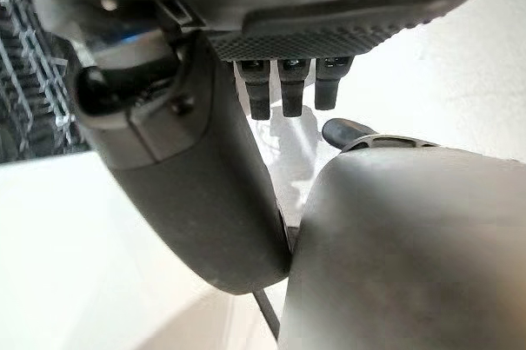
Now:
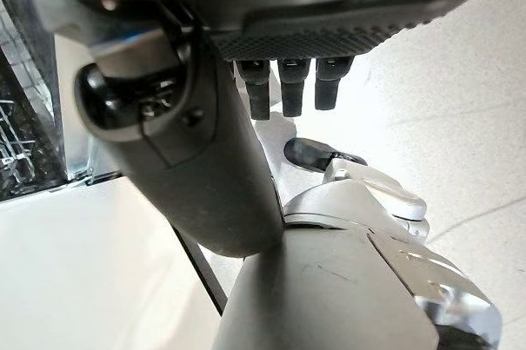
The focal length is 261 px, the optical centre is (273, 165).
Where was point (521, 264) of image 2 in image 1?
out of view
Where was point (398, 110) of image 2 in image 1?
[452, 92]
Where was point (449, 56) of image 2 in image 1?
[516, 33]
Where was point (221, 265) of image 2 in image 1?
hidden
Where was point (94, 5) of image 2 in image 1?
on the gripper
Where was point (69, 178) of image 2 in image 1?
hidden
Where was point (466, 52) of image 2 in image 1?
out of view
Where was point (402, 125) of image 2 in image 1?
[454, 108]
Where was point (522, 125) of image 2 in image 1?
out of view
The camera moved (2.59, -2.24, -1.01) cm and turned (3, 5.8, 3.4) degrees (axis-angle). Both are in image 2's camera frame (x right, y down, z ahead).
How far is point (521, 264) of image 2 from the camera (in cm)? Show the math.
Same point in image 1: out of view, so can't triangulate
Depth by eye ≈ 80.2 cm
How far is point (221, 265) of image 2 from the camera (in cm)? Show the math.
Same point in image 1: hidden, so can't triangulate
Depth by eye ≈ 71.9 cm
